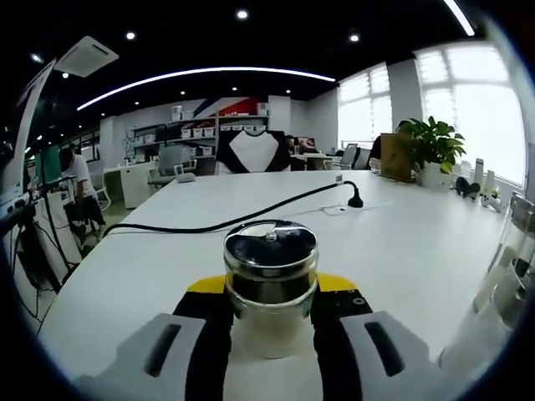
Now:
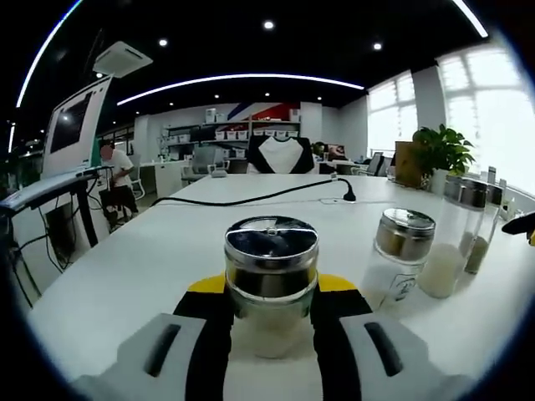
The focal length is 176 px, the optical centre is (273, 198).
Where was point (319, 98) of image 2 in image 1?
[288, 91]
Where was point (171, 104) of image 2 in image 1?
[137, 103]
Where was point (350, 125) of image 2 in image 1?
[319, 118]
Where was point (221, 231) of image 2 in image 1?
hidden
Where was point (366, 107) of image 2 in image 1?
[336, 99]
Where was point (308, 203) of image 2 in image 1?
[309, 216]
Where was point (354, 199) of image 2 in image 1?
[360, 205]
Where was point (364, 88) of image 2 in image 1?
[336, 81]
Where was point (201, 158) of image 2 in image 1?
[167, 158]
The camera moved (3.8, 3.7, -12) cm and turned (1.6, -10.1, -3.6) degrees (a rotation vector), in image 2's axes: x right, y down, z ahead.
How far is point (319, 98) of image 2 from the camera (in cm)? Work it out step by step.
In image 1: (288, 91)
Lens distortion: too large to triangulate
Depth by eye ≈ 448.7 cm
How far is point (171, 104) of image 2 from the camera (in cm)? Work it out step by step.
In image 1: (137, 103)
Lens distortion: too large to triangulate
Depth by eye ≈ 425.2 cm
